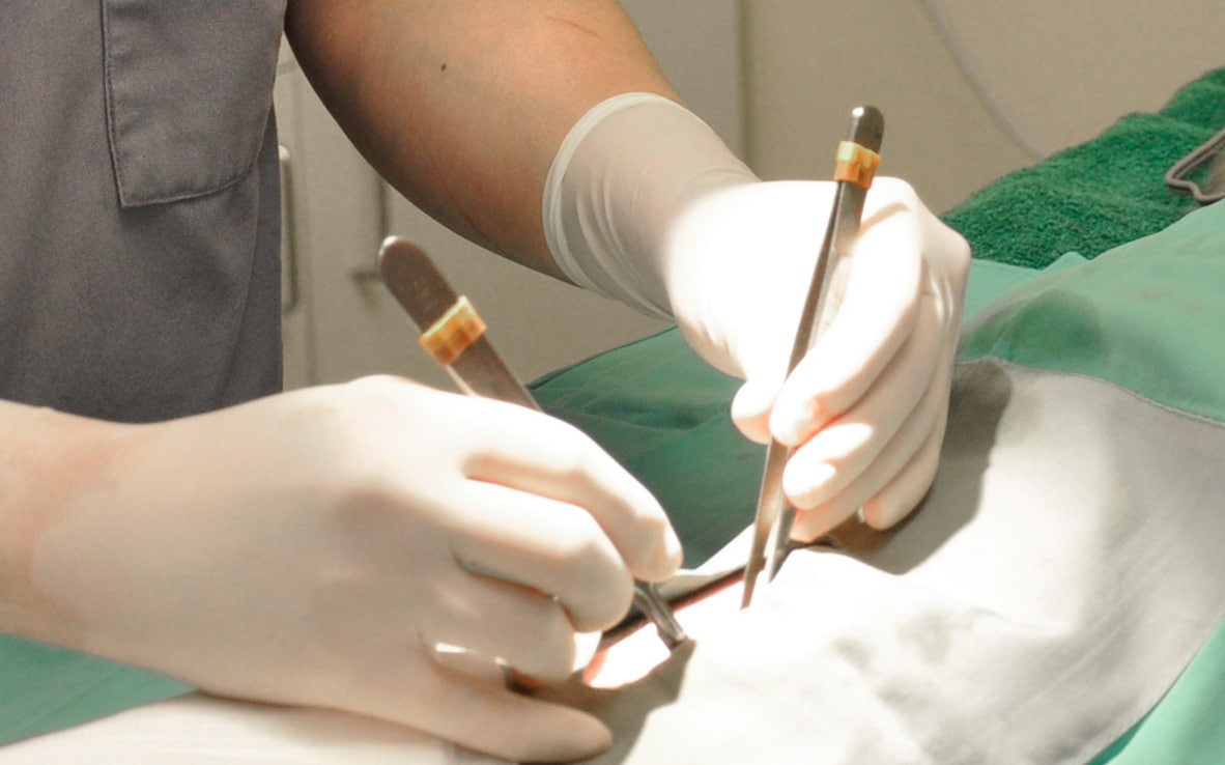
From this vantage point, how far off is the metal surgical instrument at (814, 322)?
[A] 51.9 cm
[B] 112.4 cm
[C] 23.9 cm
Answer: [A]
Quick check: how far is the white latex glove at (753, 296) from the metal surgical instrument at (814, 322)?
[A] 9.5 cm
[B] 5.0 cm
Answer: [B]
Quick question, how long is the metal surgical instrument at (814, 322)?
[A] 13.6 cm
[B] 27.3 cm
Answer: [A]
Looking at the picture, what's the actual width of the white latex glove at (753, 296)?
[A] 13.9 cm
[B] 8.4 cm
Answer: [B]
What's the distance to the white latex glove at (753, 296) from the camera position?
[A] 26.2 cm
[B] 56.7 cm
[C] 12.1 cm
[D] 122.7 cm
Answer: [B]
